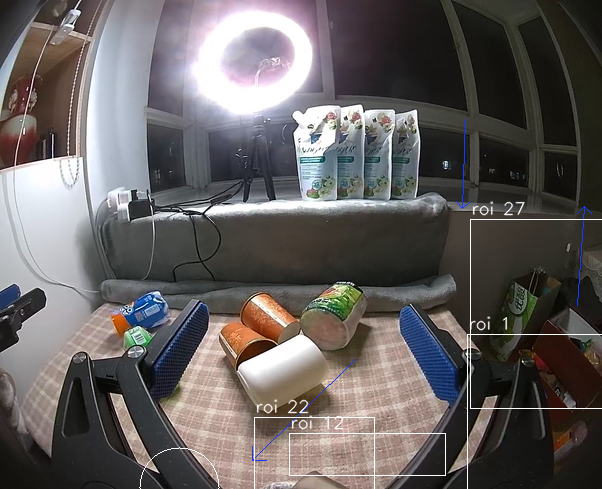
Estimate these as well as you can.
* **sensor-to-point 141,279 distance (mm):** 473
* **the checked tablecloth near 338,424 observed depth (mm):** 202
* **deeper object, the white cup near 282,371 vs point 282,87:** point 282,87
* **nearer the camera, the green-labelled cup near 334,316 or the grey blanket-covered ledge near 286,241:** green-labelled cup
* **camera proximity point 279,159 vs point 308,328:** point 308,328
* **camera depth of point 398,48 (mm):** 891
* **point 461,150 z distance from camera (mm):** 1064
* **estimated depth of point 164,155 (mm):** 902
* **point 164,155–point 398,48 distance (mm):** 1365
